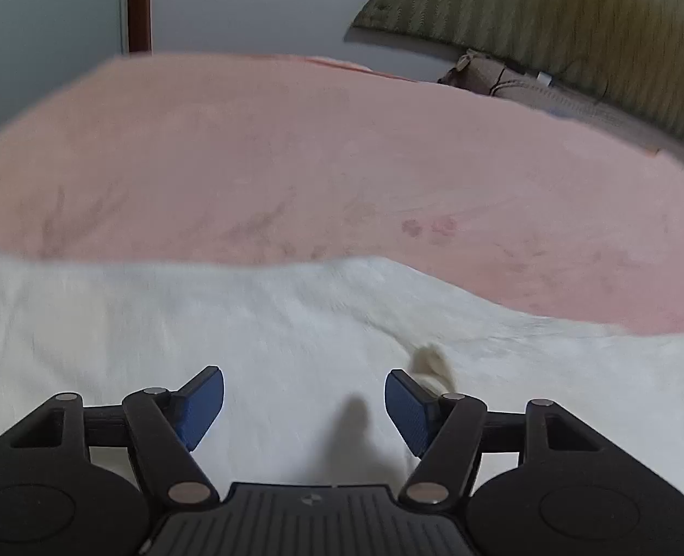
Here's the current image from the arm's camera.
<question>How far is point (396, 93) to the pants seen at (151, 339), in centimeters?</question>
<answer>47.6 cm</answer>
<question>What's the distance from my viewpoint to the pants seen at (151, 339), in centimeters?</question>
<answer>18.0 cm</answer>
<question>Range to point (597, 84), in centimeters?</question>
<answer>127.0 cm</answer>
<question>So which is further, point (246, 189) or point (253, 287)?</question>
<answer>point (246, 189)</answer>
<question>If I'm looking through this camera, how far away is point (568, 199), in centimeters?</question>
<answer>39.5 cm</answer>
